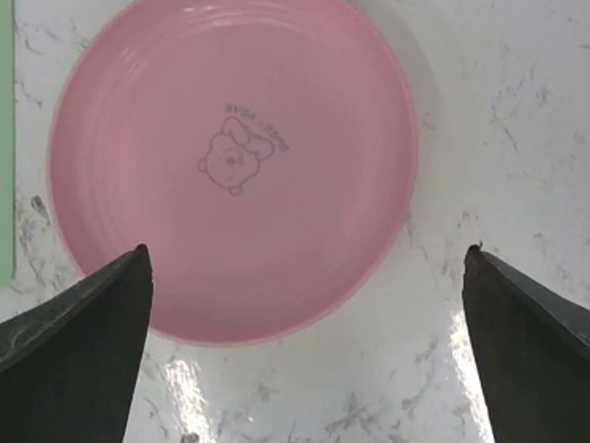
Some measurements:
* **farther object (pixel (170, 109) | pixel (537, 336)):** Pixel (170, 109).
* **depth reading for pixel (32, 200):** 14.6 inches.
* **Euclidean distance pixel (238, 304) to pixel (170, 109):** 4.6 inches.
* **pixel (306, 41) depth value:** 13.1 inches.
